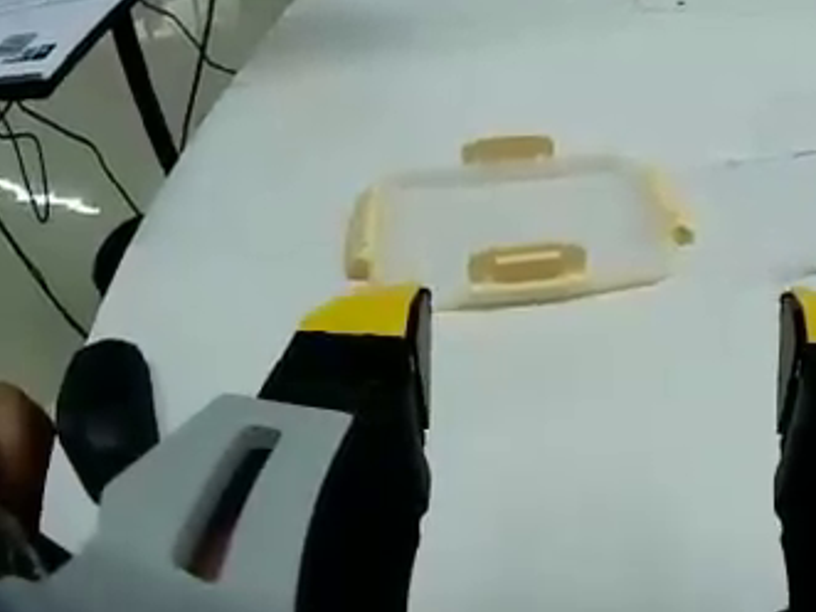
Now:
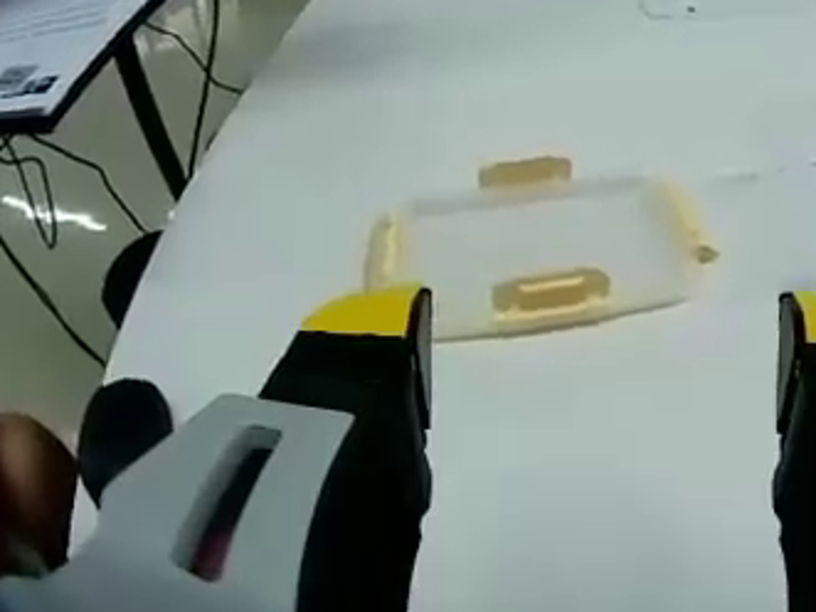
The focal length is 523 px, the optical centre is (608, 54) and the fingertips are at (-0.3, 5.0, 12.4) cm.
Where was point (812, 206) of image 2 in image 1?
[795, 193]
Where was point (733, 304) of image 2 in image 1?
[712, 285]
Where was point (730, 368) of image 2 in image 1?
[709, 348]
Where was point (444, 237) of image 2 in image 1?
[426, 209]
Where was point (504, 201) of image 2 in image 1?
[486, 177]
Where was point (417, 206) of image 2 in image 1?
[401, 178]
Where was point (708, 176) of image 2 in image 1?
[694, 162]
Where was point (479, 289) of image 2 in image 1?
[459, 262]
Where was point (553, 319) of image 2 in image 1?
[530, 292]
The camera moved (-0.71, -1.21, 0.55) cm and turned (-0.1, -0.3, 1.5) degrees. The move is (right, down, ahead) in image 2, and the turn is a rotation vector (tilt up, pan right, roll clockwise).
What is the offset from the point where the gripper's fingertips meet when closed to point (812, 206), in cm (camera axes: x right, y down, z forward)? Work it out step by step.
Same point in image 1: (795, 193)
Lens distortion: too large to triangulate
Depth ~ 33.5 cm
Right of the camera ~ 14.2 cm
Down from the camera ~ 10.6 cm
Offset = (right, down, depth) - fingertips = (14.2, 10.6, 33.5) - (-0.3, 5.0, 12.4) = (14.5, 5.6, 21.1) cm
Between the fingers? no
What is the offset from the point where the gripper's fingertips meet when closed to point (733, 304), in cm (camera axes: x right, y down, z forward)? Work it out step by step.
Same point in image 1: (712, 285)
Lens distortion: too large to triangulate
Depth ~ 26.4 cm
Right of the camera ~ 7.0 cm
Down from the camera ~ 14.1 cm
Offset = (right, down, depth) - fingertips = (7.0, 14.1, 26.4) - (-0.3, 5.0, 12.4) = (7.3, 9.1, 14.0) cm
Between the fingers? no
